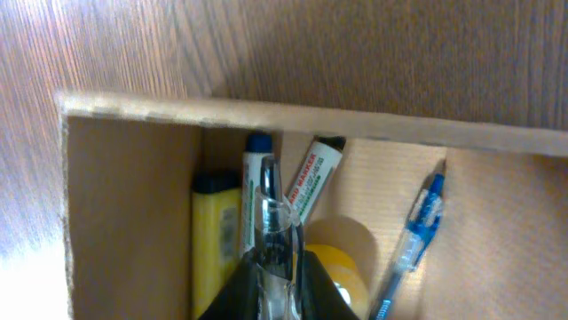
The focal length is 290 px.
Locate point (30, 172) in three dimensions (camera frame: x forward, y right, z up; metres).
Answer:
(0.159, -0.140, -0.007)

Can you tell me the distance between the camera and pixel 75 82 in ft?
0.495

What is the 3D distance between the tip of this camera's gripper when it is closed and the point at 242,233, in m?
0.061

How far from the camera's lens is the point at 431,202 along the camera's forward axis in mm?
155

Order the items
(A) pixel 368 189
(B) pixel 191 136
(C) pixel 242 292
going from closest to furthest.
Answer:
(C) pixel 242 292, (B) pixel 191 136, (A) pixel 368 189

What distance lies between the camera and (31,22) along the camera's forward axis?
0.480 ft

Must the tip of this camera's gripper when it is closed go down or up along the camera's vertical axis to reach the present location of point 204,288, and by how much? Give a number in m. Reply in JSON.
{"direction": "down", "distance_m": 0.031}

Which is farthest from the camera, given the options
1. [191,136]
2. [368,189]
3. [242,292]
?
[368,189]

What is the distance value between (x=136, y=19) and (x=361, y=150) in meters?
0.135

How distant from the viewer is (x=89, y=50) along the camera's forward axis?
148 mm

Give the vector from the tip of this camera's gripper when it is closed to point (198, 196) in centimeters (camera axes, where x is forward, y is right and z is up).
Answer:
(4.5, -4.0, 1.6)

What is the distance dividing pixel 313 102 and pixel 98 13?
0.391 feet

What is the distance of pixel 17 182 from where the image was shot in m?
0.160

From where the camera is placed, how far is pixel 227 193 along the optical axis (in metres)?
0.144

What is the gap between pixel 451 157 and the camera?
154 millimetres

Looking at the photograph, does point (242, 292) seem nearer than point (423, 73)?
Yes

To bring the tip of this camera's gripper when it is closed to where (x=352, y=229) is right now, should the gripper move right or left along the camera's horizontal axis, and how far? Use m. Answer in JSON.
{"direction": "right", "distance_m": 0.041}

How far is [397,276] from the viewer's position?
0.167 metres

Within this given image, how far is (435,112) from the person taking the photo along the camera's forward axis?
152 millimetres

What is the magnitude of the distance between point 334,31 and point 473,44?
0.072m

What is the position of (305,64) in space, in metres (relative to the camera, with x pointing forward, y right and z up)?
(0.149, 0.013, 0.049)

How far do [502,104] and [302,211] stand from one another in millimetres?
121

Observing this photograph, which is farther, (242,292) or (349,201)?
(349,201)

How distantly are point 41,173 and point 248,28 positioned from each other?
139mm

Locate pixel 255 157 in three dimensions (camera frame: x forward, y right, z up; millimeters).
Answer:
(144, -13, 1)

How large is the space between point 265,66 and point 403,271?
0.456ft
